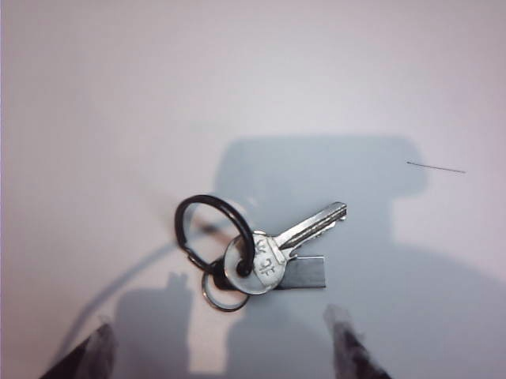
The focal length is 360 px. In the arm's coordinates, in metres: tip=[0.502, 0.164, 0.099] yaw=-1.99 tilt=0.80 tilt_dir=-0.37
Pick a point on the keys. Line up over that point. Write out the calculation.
Keys: pixel (257, 254)
Going straight down, the gripper lands at: (243, 311)
Offset right in the image ≈ 0.006 m
Offset up in the image ≈ 0.021 m
Image right, in the arm's axes = (cos(yaw), sin(yaw)) = (cos(-1.99), sin(-1.99)) = (-0.407, -0.913)
Image up, in the arm's axes = (-sin(yaw), cos(yaw)) = (0.913, -0.407)
Move = offset right * image right + offset up * image up = 0.006 * (-0.407, -0.913) + 0.021 * (0.913, -0.407) = (0.017, -0.014) m
Target = tip + move = (0.502, 0.164) + (0.017, -0.014) = (0.519, 0.150) m
Distance to move = sqrt(0.017^2 + (-0.014)^2) = 0.022 m
Lined up before the move (within 0.02 m)? 0.022 >= 0.02, so no
